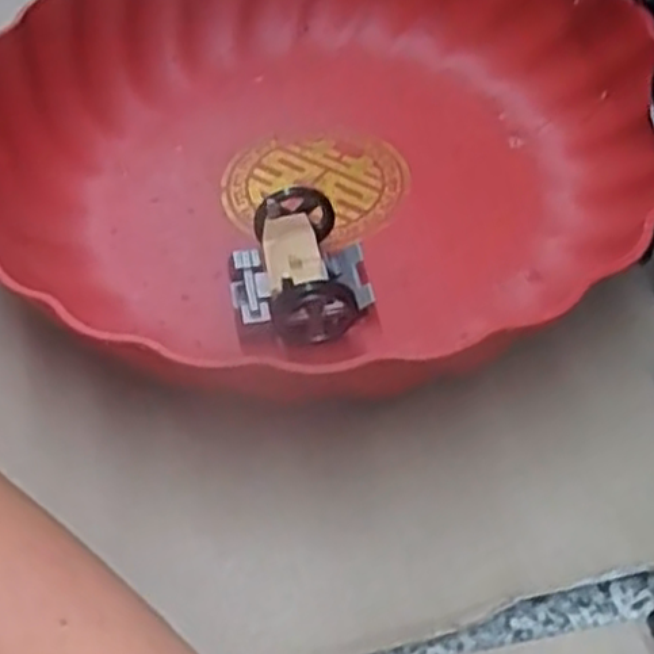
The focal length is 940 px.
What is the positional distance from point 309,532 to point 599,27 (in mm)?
223

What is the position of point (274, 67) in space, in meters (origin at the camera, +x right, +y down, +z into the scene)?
(-0.023, -0.115, 0.409)

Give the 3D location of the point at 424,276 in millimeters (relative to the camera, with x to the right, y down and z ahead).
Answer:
(33, -17, 323)

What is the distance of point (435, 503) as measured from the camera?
27.0 centimetres

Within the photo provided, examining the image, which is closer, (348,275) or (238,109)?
(348,275)

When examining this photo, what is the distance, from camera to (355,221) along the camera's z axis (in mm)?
343

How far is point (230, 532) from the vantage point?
26.5 cm

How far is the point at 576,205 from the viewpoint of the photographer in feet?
1.098

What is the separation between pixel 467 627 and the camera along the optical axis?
248mm

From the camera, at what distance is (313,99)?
40.5 cm

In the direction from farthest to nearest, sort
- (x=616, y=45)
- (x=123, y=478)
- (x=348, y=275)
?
(x=616, y=45) > (x=348, y=275) > (x=123, y=478)

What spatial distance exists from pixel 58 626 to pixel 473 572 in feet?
0.369

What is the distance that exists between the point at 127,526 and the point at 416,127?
0.678ft

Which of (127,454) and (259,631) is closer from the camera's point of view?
(259,631)

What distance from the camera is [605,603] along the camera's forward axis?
0.253 m

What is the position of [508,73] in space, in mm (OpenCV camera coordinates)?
(75, -104, 386)

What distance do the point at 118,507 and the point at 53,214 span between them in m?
0.118

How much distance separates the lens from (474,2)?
1.306ft

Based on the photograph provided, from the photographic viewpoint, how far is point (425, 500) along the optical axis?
0.887 ft

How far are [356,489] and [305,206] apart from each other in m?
0.101

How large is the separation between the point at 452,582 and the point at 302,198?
13.5 centimetres

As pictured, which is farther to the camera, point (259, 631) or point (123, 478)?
point (123, 478)

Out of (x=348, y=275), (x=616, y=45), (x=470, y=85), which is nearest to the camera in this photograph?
(x=348, y=275)
